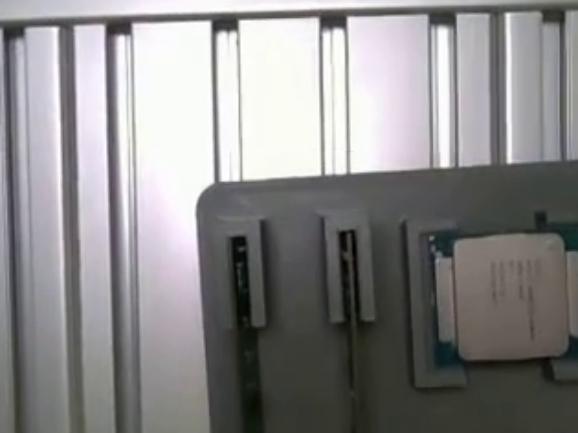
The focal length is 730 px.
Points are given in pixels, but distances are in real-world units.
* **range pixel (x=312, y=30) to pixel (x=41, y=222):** 123 millimetres
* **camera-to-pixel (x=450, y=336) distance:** 246 millimetres
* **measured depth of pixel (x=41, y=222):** 266 millimetres
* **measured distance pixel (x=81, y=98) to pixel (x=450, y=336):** 158 millimetres
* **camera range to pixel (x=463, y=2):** 266 millimetres
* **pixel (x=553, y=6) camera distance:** 267 millimetres
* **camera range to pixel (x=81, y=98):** 267 millimetres
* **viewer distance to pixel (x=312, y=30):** 267 millimetres
